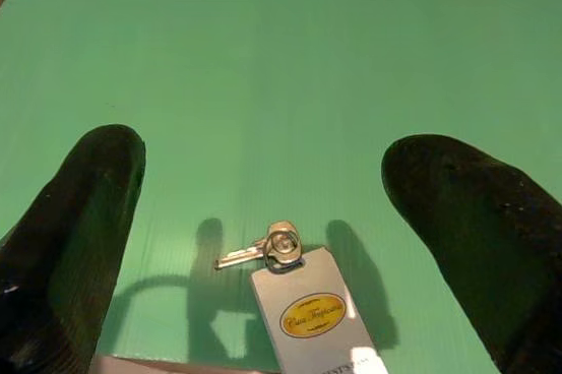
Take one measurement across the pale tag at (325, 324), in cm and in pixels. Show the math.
Real span: about 4.4 cm
Edges: (274, 344), (358, 313)
Span in pixels = sqrt((358 - 274)^2 + (344 - 313)^2) = 90 px
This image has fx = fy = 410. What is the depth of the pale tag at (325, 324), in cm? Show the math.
Distance from the camera = focal length * real span / span in pixels = 410 * 4.4 / 90 = 20.0 cm
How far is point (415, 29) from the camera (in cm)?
32.8
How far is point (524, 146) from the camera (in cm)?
25.9
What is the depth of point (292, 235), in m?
0.232
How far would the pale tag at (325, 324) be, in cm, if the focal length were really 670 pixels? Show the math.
Distance from the camera = focal length * real span / span in pixels = 670 * 4.4 / 90 = 32.8 cm
